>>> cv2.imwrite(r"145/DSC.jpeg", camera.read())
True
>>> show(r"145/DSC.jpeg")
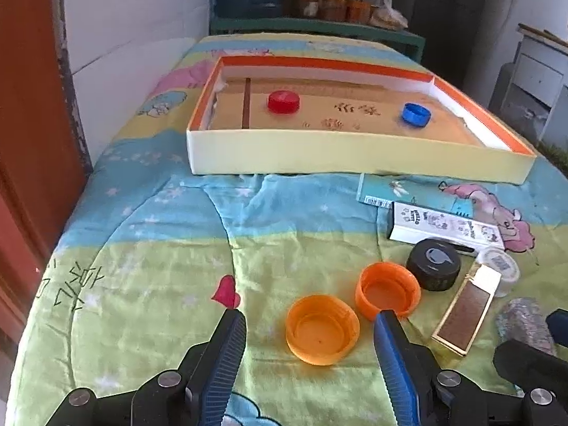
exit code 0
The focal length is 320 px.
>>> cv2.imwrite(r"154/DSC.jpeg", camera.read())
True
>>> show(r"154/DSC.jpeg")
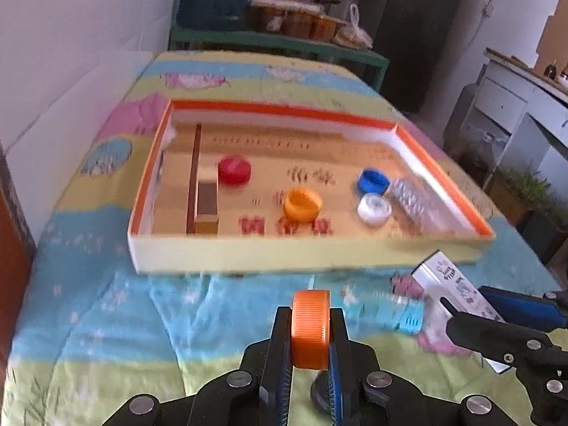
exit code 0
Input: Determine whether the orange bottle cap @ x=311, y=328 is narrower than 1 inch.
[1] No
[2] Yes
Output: [2] Yes
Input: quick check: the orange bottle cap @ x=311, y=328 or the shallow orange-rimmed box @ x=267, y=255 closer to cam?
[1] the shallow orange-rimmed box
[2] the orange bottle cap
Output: [2] the orange bottle cap
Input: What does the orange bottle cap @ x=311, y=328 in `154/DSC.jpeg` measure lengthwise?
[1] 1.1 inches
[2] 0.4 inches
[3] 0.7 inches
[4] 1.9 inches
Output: [1] 1.1 inches
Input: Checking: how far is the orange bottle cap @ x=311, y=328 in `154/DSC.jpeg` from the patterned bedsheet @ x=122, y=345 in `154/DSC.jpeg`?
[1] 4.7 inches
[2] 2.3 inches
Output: [1] 4.7 inches
